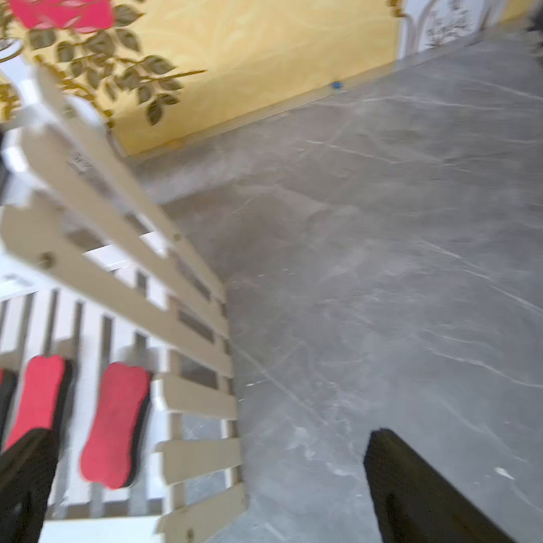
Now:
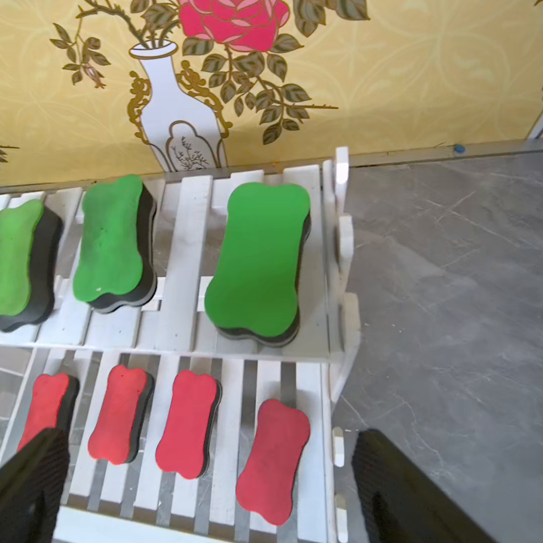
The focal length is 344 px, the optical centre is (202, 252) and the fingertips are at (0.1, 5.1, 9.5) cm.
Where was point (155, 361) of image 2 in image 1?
[20, 356]
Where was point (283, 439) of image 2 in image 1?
[123, 399]
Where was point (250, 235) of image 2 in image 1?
out of view
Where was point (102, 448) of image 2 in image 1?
out of view
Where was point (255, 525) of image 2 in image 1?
[109, 496]
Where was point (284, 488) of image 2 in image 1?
[124, 448]
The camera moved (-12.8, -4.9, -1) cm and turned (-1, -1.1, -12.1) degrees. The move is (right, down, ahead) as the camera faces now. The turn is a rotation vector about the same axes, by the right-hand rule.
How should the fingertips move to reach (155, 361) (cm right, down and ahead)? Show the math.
In image 1: (20, 356)
Lens distortion: small
With the camera's turn undone = (20, 356) rotated by (1, 1.1, 12.1) degrees = (12, 309)
Disparity in x = 12 − 155 = -143 px
Pixels from centre = 12 − 202 = -190 px
Depth = (focal length × move right − pixels from centre × move ahead) / disparity = (344 × (-12.8) − (-190) × (-1)) / (-143) = (-4403.2 − 190) / (-143) = -4593.2 / (-143) = 32.1 cm
Right of the camera ≈ -4.4 cm
Down from the camera ≈ 9.5 cm
Offset = (right, down, depth) − fingertips = (-4.4, 9.5, 32.1) − (0.1, 5.1, 9.5) = (-4.5, 4.4, 22.6) cm
Between the fingers? no
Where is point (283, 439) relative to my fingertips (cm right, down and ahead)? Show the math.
In image 1: (123, 399)
Lens distortion: small
With the camera's turn undone = (123, 399) rotated by (1, 1.1, 12.1) degrees = (102, 372)
Disparity in x = 102 − 283 = -181 px
Pixels from centre = 102 − 202 = -100 px
Depth = (focal length × move right − pixels from centre × move ahead) / disparity = (344 × (-12.8) − (-100) × (-1)) / (-181) = (-4403.2 − 100) / (-181) = -4503.2 / (-181) = 24.9 cm
Right of the camera ≈ 5.8 cm
Down from the camera ≈ 12.7 cm
Offset = (right, down, depth) − fingertips = (5.8, 12.7, 24.9) − (0.1, 5.1, 9.5) = (5.7, 7.6, 15.4) cm
Between the fingers? no
